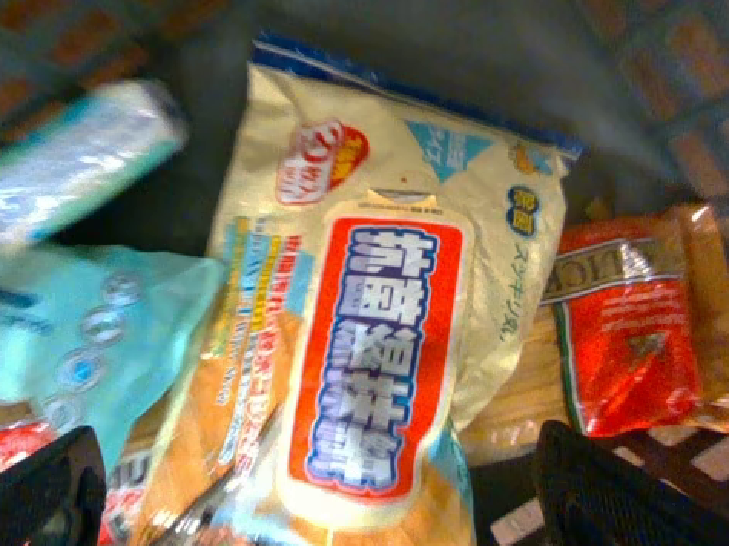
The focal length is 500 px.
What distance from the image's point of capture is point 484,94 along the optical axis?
0.233 m

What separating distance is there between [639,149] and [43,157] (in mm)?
236

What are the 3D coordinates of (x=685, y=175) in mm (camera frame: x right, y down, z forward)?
(129, -39, 212)

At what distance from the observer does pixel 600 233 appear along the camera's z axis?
0.202 meters

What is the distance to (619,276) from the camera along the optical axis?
197mm

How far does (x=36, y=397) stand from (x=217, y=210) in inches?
4.03

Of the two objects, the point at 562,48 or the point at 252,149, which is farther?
the point at 562,48

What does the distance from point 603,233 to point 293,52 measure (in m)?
0.145

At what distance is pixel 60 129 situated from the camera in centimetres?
17.1

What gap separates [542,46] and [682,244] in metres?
0.103

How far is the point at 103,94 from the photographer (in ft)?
0.567

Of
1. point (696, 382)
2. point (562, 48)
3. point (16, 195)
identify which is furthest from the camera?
point (562, 48)

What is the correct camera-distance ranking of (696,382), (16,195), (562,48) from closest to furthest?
1. (16,195)
2. (696,382)
3. (562,48)

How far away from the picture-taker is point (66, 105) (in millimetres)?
182

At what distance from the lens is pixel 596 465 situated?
3.14 inches

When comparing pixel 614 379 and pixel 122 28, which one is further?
pixel 614 379

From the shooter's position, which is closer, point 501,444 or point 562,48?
point 501,444

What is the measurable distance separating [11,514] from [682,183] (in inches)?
9.61

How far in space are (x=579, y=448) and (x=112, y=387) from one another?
15.3 cm

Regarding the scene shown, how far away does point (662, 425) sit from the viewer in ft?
0.656

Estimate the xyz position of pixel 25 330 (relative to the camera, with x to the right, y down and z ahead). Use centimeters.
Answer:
(-12.2, 2.1, 16.8)

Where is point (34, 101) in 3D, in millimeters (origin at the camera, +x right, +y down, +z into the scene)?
(-120, -62, 171)

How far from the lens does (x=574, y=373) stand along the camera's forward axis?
7.75 inches
